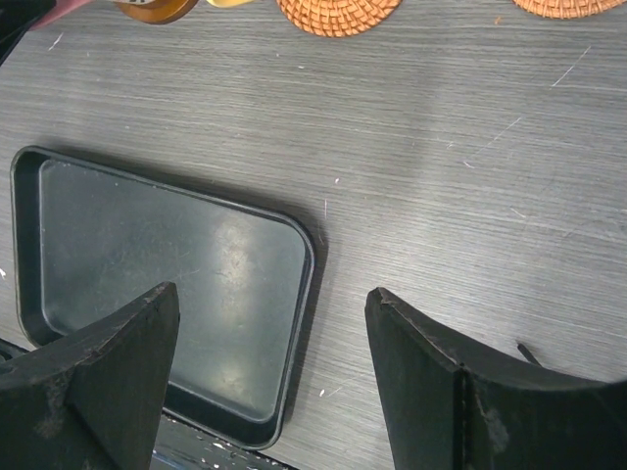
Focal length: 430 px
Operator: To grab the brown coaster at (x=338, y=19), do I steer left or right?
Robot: Right.
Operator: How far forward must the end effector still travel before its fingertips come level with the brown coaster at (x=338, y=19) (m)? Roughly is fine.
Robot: Approx. 0.23m.
